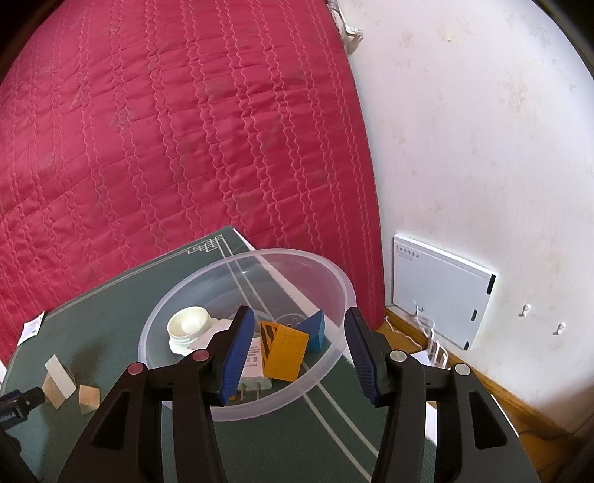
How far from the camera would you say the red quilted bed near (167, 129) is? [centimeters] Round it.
Approx. 40 centimetres.
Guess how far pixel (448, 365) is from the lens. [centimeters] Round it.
Approx. 64 centimetres.
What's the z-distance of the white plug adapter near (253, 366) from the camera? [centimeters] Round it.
Approx. 15 centimetres.
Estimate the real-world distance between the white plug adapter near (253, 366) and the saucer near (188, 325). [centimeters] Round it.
Approx. 9 centimetres.
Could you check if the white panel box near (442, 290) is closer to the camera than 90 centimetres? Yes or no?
Yes.
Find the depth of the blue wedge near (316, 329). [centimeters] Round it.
Approx. 17 centimetres.
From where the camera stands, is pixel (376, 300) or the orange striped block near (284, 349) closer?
The orange striped block near (284, 349).
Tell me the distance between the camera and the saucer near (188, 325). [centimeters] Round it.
Approx. 20 centimetres.
